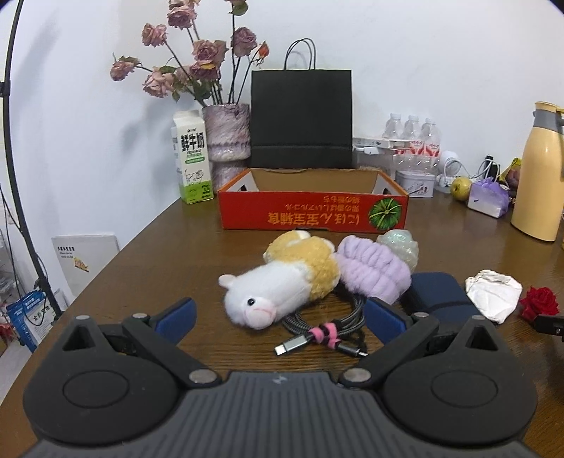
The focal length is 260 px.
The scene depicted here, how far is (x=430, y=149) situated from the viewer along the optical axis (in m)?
0.67

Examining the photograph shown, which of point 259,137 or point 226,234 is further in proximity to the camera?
point 259,137

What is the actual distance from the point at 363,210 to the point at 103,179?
33.87 inches

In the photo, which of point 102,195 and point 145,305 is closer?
point 145,305

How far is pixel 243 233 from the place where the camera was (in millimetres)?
450

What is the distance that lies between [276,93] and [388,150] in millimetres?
315

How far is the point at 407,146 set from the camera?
60.1cm

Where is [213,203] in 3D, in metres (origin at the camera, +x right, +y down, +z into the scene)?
(-0.162, -0.076, 0.620)

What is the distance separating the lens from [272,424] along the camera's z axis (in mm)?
43

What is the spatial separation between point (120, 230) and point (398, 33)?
1163 millimetres

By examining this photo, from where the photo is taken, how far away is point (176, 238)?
1.457ft

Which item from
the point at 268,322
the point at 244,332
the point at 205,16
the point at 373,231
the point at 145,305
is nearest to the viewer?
the point at 268,322

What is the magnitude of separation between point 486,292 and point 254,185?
0.55m

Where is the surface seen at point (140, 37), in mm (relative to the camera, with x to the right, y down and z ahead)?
(-451, -634, 576)

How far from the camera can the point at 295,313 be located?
0.25 meters

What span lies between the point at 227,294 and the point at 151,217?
2.377 feet

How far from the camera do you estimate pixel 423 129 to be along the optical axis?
677mm

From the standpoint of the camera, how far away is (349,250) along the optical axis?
11.14 inches

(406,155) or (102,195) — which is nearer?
(406,155)

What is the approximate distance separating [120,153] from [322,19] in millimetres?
767

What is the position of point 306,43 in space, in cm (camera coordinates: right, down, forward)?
(7.4, -54.6, 60.5)

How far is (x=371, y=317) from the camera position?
127mm

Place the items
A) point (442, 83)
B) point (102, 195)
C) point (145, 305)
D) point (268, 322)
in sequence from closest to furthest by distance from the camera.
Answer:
point (268, 322) < point (145, 305) < point (442, 83) < point (102, 195)
